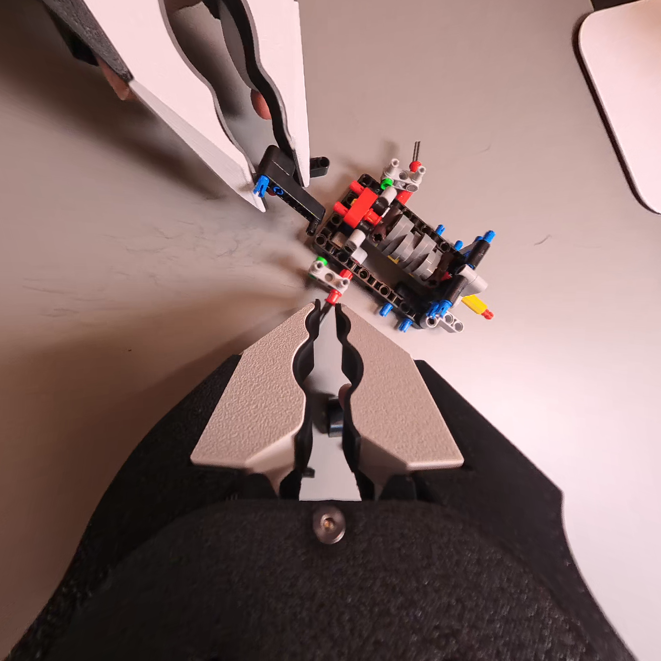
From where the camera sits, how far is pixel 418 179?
165mm

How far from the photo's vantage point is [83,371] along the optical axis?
147mm

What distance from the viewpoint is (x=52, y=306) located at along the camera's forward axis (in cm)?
14.7

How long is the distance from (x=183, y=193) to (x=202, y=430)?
5.86 inches

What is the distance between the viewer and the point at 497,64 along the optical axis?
20.4 cm

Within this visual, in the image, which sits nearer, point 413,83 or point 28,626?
point 28,626

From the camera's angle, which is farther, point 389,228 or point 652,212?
point 652,212

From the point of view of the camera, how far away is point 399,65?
0.190 m

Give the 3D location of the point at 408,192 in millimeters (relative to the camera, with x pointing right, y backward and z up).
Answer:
(48, -171, 85)

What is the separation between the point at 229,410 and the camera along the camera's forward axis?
76mm

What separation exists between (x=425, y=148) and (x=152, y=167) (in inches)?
6.80

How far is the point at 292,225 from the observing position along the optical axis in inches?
6.74

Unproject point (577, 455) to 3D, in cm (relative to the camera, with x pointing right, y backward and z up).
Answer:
(17.3, -19.4, -8.7)

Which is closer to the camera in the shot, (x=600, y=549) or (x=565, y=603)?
(x=565, y=603)

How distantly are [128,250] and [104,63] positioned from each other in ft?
0.262

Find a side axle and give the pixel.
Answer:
[331,298]

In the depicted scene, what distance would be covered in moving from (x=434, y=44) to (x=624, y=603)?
1.354 ft

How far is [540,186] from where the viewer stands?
0.203 metres
